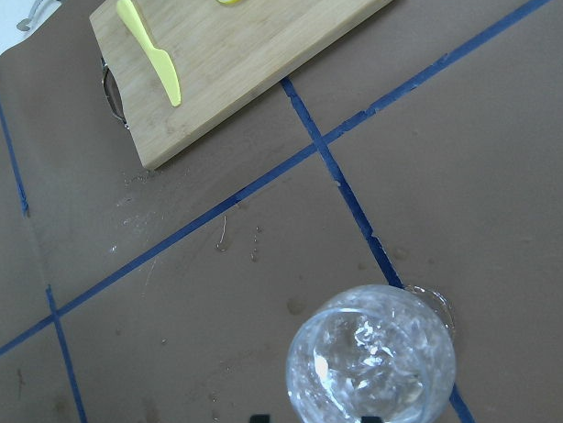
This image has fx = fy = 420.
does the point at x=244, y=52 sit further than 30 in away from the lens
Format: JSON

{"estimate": false}

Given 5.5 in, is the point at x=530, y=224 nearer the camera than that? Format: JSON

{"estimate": false}

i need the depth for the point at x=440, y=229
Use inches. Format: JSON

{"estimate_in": 14.2}

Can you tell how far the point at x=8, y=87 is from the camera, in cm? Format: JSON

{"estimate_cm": 63.5}

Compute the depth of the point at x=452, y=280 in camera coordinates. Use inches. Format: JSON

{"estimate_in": 13.9}

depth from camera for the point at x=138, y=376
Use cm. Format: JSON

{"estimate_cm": 47.4}

